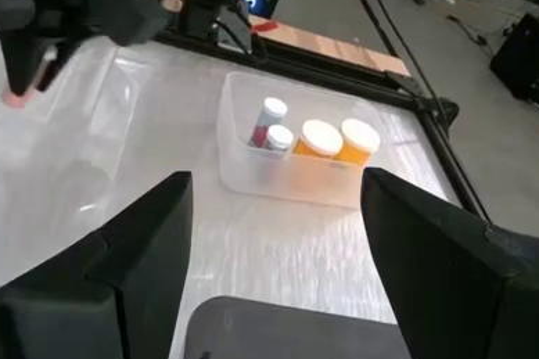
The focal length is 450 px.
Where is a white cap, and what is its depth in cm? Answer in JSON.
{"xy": [322, 137], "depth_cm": 44.8}
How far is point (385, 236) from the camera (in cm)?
10.1
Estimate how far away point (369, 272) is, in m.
0.418
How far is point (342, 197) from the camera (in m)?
0.470
